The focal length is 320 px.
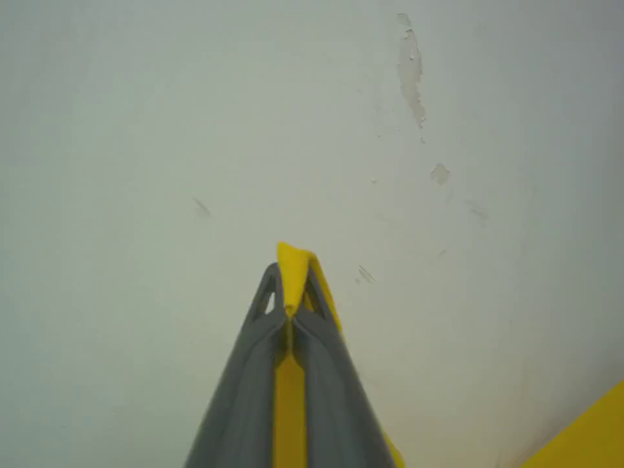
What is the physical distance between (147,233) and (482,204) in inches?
9.88

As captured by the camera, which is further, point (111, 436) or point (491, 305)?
point (491, 305)

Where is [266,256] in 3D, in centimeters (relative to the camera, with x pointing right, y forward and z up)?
(-3.1, 21.3, -1.5)

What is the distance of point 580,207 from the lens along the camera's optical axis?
0.998 feet

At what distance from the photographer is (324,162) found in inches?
8.98

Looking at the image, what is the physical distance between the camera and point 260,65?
0.718 feet

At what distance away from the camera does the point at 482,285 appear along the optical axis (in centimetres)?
25.7

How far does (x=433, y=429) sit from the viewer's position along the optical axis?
23.8cm

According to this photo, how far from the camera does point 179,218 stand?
0.654ft

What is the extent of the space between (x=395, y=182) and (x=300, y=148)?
0.08 metres

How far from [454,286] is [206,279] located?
0.600ft

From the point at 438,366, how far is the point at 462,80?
0.23m

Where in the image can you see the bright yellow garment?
(292,270)

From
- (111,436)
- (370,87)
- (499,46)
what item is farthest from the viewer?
(499,46)

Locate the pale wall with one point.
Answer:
(411, 78)

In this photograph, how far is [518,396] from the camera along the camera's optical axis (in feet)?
0.85

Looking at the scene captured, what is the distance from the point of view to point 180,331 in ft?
0.64

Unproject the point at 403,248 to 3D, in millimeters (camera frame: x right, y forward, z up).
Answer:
(67, 241, -11)

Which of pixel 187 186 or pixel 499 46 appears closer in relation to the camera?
pixel 187 186
